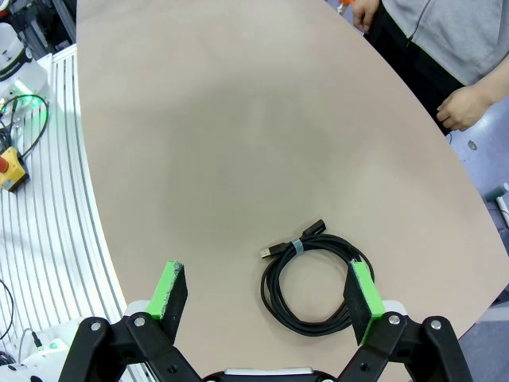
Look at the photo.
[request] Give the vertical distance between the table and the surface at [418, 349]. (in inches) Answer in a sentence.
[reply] Its height is 11 inches.
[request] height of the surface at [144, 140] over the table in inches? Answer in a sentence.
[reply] Its height is 0 inches.
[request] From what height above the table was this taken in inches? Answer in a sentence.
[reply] The camera is at 15 inches.
